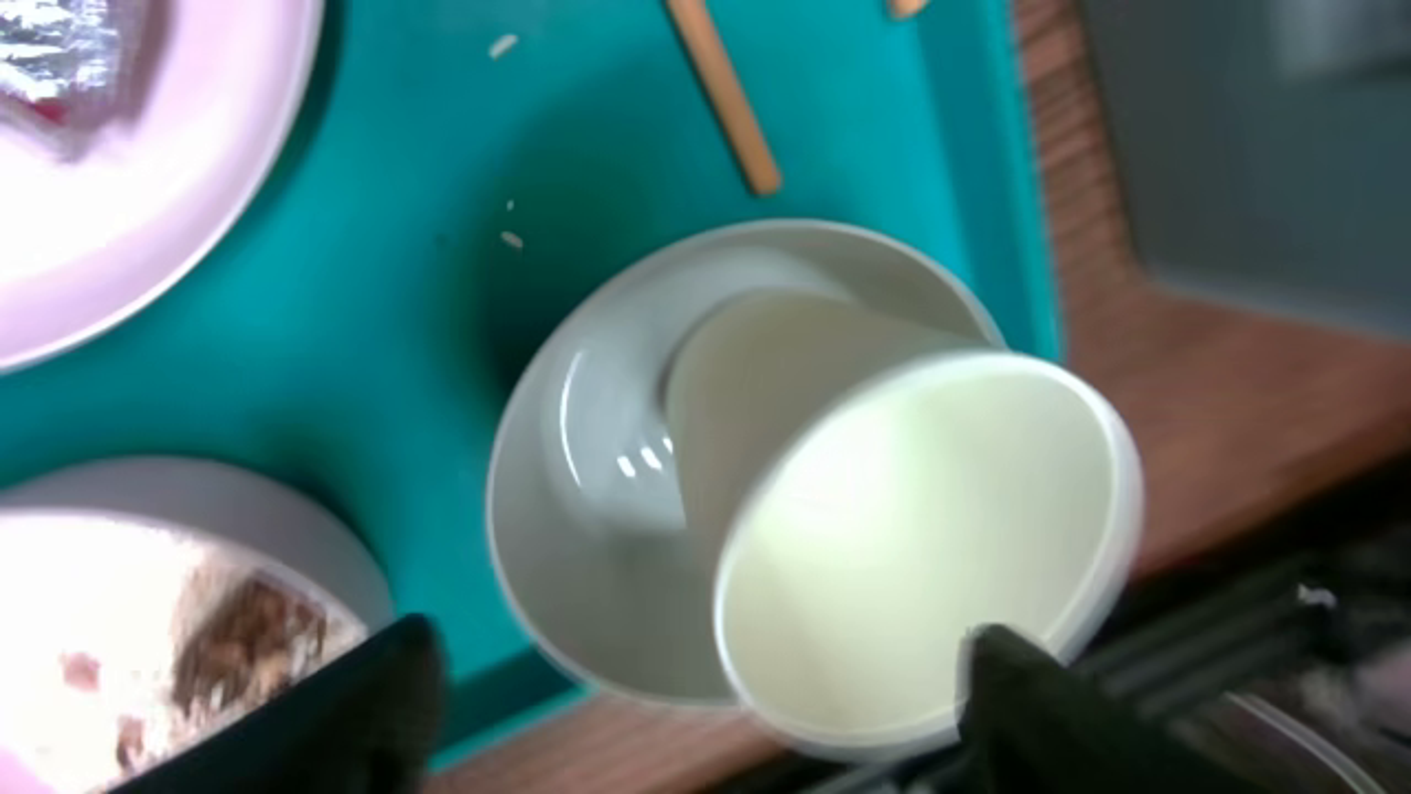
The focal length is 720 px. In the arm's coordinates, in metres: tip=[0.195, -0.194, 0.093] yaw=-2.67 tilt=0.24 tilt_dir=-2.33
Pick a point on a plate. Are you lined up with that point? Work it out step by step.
Plate: at (115, 219)
Where the gripper would land: (621, 397)
Error right in the image ≈ -0.100 m
Error up in the image ≈ 0.046 m
Image right, in the arm's axes = (cos(yaw), sin(yaw)) = (cos(-2.67), sin(-2.67)) = (-0.891, -0.454)
Image up, in the arm's axes = (-sin(yaw), cos(yaw)) = (0.454, -0.891)
Move = error right × image right + error up × image up = -0.100 × (-0.891, -0.454) + 0.046 × (0.454, -0.891) = (0.110, 0.004) m
Target = tip + move = (0.195, -0.194) + (0.110, 0.004) = (0.305, -0.190) m
Length of the move = √(0.110² + 0.004²) = 0.110 m
Lined up (within 0.02 m)? 0.110 ≥ 0.02, so no
